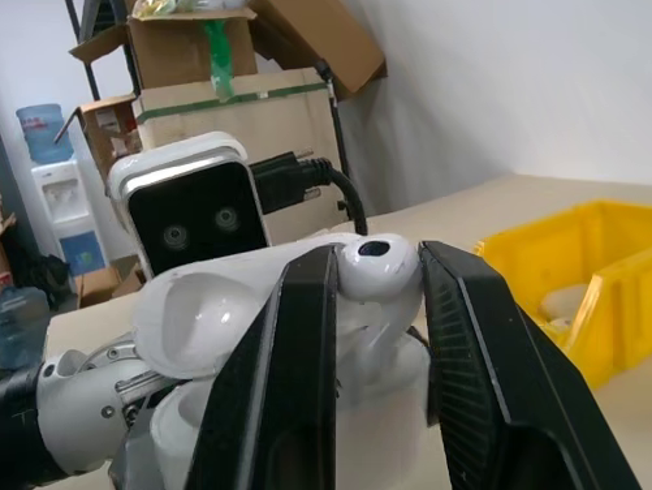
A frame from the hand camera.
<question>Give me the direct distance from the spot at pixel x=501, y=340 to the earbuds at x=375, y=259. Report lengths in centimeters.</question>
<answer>The distance is about 3.5 centimeters.</answer>
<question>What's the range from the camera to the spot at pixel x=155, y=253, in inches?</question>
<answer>Maybe 7.3 inches.</answer>
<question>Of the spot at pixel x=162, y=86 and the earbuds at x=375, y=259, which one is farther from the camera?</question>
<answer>The spot at pixel x=162, y=86 is further.</answer>
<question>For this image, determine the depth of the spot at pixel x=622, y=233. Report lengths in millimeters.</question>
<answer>Somewhere near 433 millimeters.</answer>
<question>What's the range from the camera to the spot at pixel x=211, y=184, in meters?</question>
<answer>Around 0.185 meters.</answer>
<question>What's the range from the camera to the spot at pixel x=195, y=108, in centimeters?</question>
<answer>I'd estimate 96.4 centimeters.</answer>
